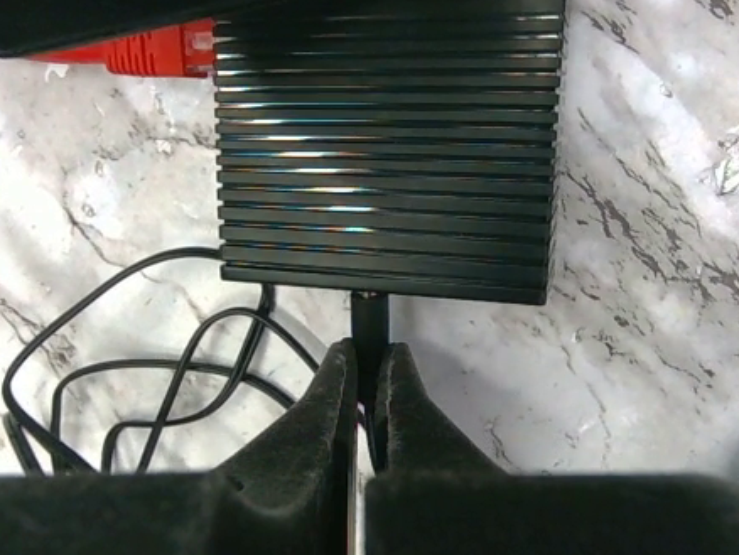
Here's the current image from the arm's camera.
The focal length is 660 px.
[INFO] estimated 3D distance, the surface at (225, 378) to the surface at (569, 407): 9 centimeters
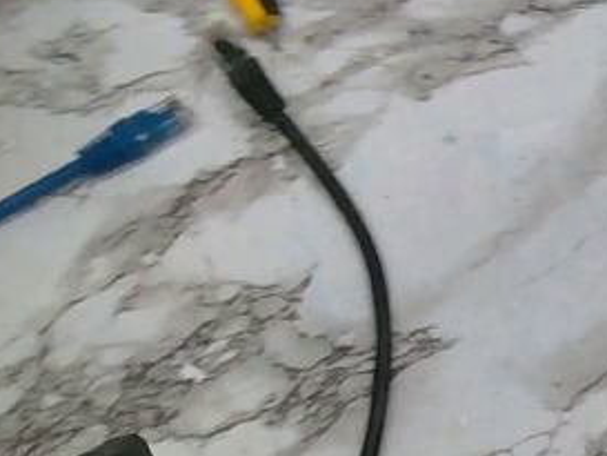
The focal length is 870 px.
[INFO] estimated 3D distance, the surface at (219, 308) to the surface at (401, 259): 7 centimeters
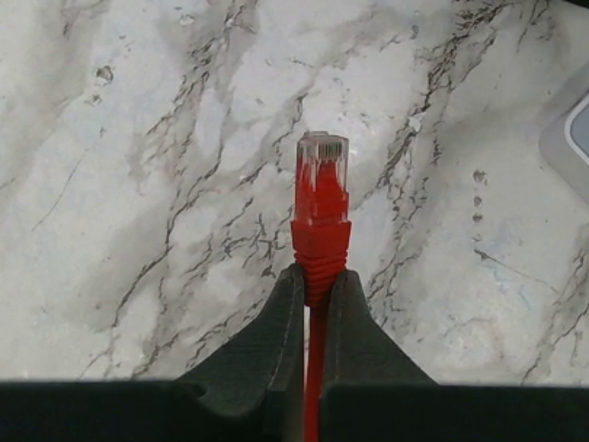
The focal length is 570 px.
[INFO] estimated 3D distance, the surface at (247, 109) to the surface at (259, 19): 4 centimeters
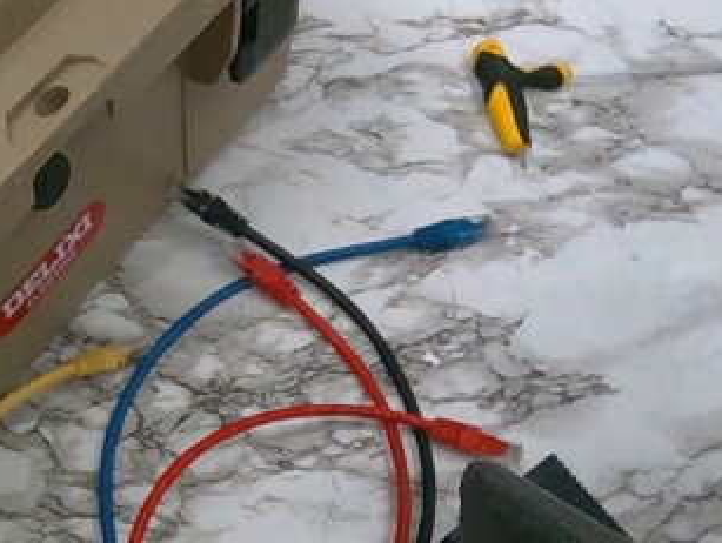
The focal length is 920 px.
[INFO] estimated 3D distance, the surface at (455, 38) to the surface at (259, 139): 14 centimeters
